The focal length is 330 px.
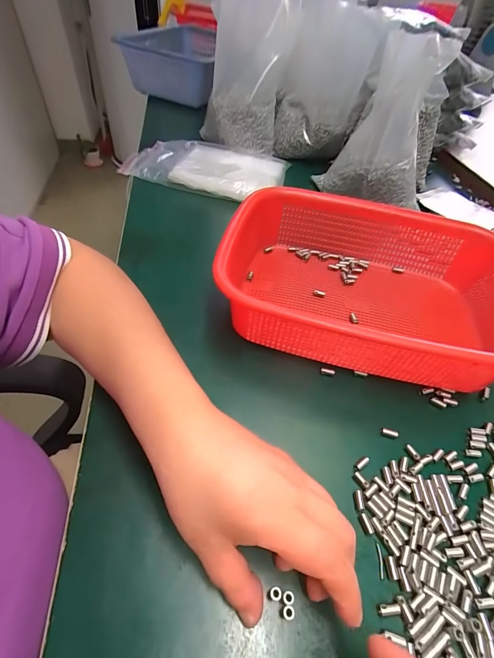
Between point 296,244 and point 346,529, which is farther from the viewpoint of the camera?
point 296,244

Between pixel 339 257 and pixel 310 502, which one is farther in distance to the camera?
pixel 339 257

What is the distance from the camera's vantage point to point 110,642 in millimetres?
179

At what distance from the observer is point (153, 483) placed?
22.8 centimetres

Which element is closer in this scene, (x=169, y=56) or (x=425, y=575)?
(x=425, y=575)

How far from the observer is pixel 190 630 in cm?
18.5

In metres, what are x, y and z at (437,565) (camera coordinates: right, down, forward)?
(0.122, 0.152, 0.213)

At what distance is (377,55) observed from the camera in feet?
1.61

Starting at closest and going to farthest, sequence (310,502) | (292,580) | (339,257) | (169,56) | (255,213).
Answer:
(310,502), (292,580), (255,213), (339,257), (169,56)

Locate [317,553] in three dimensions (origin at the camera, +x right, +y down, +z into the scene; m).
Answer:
(0.034, 0.108, 0.160)

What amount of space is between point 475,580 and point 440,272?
1.014 feet

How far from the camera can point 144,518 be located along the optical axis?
216 mm

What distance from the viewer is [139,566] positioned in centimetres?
20.1

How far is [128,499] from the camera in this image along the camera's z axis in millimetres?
222

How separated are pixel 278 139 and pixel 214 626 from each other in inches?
25.70

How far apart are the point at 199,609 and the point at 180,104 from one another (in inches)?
36.15

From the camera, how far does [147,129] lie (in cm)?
91.9

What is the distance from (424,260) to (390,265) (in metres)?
0.04

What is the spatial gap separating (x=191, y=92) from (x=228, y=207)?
409 millimetres

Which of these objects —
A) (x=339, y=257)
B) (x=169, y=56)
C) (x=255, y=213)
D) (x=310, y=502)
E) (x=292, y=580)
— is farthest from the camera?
(x=169, y=56)

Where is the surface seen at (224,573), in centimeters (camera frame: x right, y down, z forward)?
(-1.2, 13.3, 18.1)

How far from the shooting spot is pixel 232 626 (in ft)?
0.62

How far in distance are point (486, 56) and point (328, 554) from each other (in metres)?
1.13
